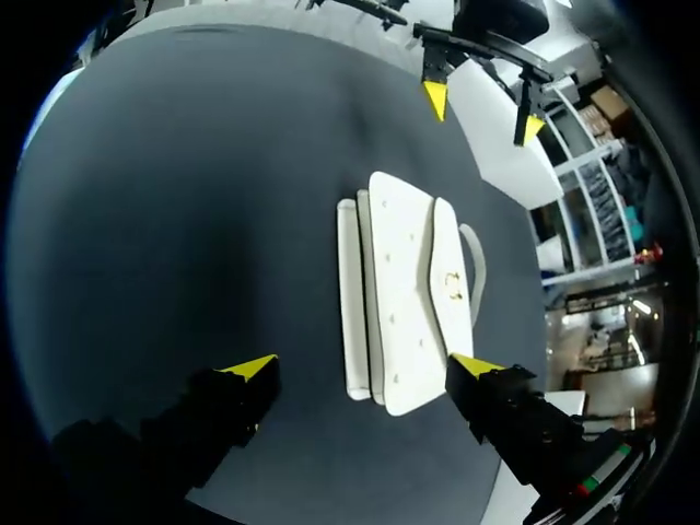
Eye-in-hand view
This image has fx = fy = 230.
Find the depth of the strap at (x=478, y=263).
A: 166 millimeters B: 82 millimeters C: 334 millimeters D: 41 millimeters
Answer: C: 334 millimeters
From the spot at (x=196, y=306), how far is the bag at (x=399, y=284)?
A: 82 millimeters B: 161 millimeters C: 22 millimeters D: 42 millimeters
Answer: B: 161 millimeters
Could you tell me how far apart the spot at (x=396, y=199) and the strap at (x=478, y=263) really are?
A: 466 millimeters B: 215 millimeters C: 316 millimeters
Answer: B: 215 millimeters
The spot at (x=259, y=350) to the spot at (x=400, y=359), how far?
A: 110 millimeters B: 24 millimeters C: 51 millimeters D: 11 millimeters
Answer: A: 110 millimeters
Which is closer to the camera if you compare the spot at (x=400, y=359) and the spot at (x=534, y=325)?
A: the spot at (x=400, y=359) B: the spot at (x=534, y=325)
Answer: A: the spot at (x=400, y=359)
